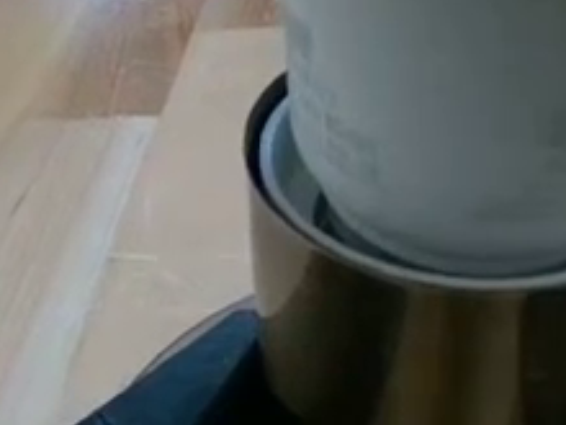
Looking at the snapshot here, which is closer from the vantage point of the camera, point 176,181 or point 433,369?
point 433,369

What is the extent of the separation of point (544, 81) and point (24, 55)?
0.857 ft

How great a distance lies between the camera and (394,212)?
0.068m

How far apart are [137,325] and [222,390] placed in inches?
3.86

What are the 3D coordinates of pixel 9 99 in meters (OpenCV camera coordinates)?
(-0.085, -0.035, 0.264)

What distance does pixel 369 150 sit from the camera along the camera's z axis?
0.212ft

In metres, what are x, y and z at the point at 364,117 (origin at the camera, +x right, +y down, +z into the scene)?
(0.006, -0.007, 0.063)

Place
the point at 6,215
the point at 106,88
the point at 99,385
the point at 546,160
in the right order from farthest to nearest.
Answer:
1. the point at 106,88
2. the point at 6,215
3. the point at 99,385
4. the point at 546,160

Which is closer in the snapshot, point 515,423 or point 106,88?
point 515,423

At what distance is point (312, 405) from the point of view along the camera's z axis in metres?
0.086

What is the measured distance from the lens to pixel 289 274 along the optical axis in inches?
3.03

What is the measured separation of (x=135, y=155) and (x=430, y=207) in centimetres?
17.3

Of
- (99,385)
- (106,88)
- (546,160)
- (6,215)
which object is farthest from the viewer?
(106,88)

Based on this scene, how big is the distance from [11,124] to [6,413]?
0.371 ft

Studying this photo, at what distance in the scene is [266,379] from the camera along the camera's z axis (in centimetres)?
9.3

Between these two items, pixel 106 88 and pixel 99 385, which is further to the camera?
pixel 106 88

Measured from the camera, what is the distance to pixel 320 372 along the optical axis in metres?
0.081

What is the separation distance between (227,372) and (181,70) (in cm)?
19.3

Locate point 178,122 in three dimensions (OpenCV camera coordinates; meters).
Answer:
(-0.030, -0.026, 0.241)

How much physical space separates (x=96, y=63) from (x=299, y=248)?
0.724 feet

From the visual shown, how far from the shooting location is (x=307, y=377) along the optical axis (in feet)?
0.274

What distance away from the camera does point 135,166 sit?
0.225 meters

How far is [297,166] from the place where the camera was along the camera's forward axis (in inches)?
3.04
